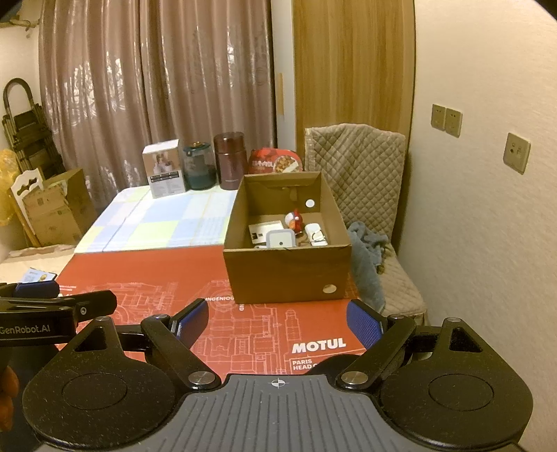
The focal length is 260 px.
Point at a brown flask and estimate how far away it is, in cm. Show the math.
Position in the image: (229, 160)
Opposite edges: (216, 163), (247, 158)
Size in the image = sqrt((247 - 216)^2 + (163 - 158)^2) = 31 px
Real size: about 10.7 cm
Distance from the camera = focal length * real size / size in the image = 260 * 10.7 / 31 = 89.7 cm
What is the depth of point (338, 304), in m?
0.474
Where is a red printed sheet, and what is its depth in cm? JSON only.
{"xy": [146, 274], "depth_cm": 56.8}
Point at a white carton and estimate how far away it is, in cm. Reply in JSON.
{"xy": [163, 171], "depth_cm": 84.8}
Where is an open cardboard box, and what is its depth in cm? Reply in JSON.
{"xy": [285, 274], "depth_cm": 44.2}
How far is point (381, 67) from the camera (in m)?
0.785
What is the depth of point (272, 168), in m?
0.893
